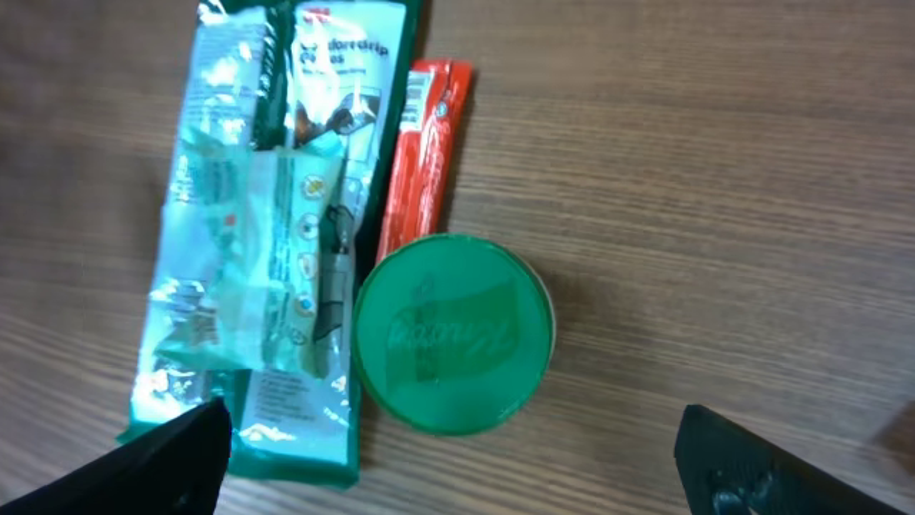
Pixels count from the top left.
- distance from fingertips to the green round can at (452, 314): 0.058 m
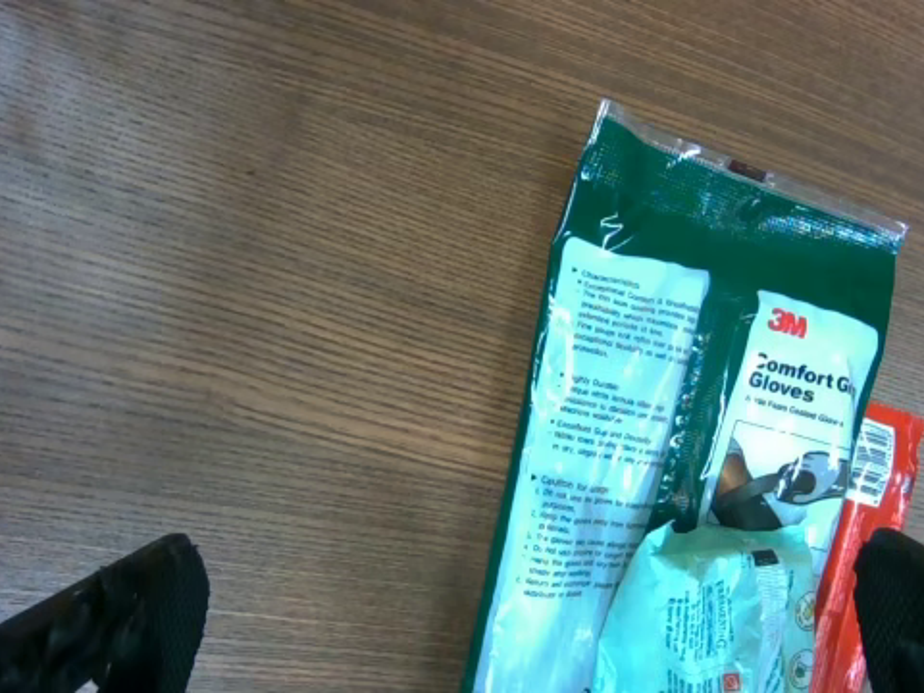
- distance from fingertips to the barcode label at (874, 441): 0.194 m
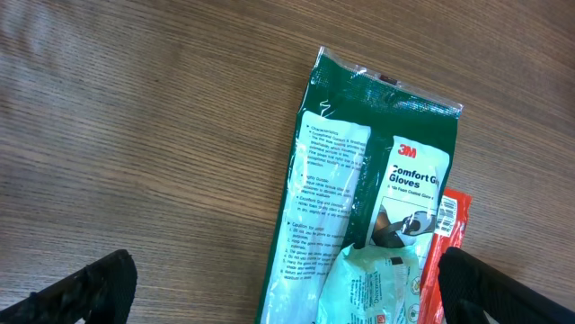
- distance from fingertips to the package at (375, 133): 0.144 m
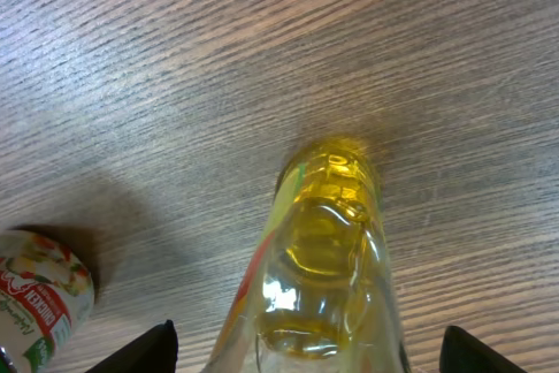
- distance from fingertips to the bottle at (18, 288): 0.147 m
